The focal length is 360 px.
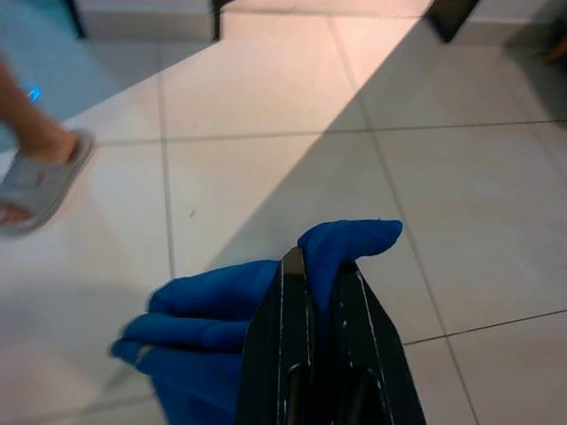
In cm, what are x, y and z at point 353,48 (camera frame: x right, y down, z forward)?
(19.9, -48.0, 105.5)

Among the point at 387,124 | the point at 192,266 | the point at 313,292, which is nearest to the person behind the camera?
the point at 313,292

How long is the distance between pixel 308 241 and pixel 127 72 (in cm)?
92.7

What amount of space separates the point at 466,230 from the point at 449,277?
13.3 cm

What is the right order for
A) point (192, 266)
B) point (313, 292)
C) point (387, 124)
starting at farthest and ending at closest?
1. point (387, 124)
2. point (192, 266)
3. point (313, 292)

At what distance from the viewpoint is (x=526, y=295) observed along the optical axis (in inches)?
33.57

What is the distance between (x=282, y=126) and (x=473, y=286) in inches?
23.48

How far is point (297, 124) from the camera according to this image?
911mm

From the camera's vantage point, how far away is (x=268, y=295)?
0.08 meters

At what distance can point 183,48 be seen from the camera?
0.93 meters

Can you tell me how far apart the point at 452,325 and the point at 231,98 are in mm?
740

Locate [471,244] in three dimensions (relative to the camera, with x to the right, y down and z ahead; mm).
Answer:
(452, 81, 869)

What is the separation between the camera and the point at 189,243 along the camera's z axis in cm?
72.7

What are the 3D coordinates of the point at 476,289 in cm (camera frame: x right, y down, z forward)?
(44.5, 18.4, 83.4)

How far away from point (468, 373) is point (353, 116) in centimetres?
65.9

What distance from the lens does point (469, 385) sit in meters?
0.74

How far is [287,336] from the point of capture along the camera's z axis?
71 mm

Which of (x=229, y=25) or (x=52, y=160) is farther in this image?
(x=229, y=25)

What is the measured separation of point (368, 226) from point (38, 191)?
0.77 meters

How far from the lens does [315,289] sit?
81mm

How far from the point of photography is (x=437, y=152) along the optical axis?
3.131 ft

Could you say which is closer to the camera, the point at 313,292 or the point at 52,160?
the point at 313,292

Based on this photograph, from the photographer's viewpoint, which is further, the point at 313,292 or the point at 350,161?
the point at 350,161
